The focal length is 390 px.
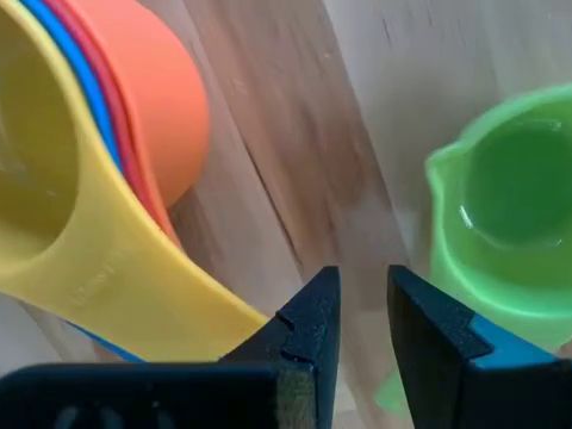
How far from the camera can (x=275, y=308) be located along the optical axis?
0.168 metres

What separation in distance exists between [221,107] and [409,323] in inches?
3.98

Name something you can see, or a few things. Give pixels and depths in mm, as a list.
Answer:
- green cup (567, 222): 116 mm
- yellow handle (122, 285): 99 mm

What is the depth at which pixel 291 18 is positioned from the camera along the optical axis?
5.00 inches

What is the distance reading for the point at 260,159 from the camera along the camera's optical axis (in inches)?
5.77

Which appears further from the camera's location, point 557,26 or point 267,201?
point 267,201

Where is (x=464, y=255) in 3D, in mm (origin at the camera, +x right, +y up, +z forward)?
(55, -13, 114)

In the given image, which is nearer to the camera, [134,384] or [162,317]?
[134,384]

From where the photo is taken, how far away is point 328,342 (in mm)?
68

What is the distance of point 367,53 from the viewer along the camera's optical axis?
124mm

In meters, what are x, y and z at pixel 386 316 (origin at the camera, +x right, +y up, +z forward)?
(0.042, -0.042, 0.156)

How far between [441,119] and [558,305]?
0.068 meters

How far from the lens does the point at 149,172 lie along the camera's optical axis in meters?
0.100

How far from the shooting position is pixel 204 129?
14.0cm

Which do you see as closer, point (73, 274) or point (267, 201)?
point (73, 274)

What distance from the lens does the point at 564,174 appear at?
114 mm

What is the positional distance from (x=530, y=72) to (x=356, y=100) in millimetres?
56

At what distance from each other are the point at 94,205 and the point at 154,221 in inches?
0.53
